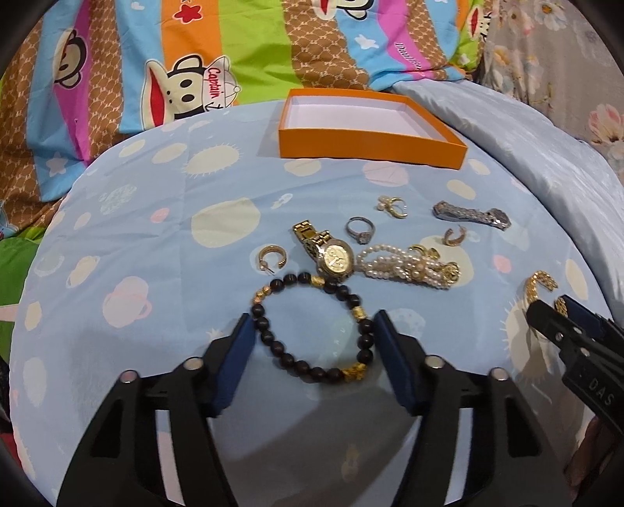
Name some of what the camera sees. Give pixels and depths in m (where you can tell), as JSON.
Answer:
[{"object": "pearl earring", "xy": [394, 207], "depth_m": 0.182}, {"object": "dark bead bracelet", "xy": [273, 343]}, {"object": "empty orange box", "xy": [367, 146], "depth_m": 0.215}, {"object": "gold watch", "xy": [335, 259], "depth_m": 0.137}, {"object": "colourful striped cartoon quilt", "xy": [156, 78], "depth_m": 0.303}, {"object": "pearl bracelet", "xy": [406, 269]}]

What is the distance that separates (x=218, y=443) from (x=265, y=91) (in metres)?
0.54

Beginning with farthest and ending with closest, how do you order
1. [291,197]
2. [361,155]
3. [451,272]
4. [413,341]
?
1. [361,155]
2. [291,197]
3. [451,272]
4. [413,341]

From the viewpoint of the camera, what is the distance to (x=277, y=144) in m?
0.25

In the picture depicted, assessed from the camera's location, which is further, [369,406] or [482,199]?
[482,199]

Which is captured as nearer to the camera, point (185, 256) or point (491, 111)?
point (185, 256)

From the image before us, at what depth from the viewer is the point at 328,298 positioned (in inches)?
5.20

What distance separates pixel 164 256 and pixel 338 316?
126 millimetres

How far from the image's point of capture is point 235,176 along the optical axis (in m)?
0.21

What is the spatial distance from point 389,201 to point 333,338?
11.7 centimetres

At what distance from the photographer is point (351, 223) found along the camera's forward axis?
0.17 m

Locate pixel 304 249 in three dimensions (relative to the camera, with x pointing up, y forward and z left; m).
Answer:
(0.002, 0.154, 0.005)

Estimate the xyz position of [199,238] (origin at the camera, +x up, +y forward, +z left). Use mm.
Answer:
(10, 160, 81)

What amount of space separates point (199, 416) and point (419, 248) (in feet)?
0.51

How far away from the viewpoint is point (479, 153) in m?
0.27

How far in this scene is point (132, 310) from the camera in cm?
12.2

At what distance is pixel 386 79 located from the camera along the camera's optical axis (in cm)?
40.9

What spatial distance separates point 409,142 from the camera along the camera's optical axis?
0.686 ft
